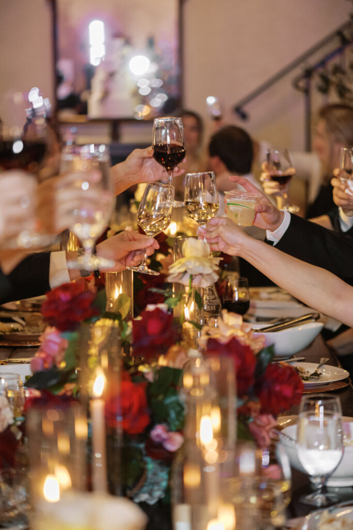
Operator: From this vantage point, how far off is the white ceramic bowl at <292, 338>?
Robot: About 2.35 m
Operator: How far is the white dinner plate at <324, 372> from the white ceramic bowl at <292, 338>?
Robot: About 0.16 m
